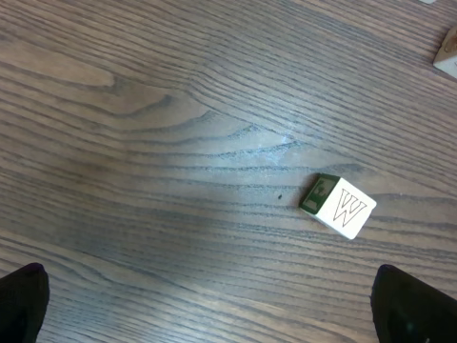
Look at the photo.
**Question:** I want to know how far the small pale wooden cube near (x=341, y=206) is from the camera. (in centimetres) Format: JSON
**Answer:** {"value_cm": 19.5}

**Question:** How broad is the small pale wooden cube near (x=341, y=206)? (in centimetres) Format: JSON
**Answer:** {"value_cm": 3.8}

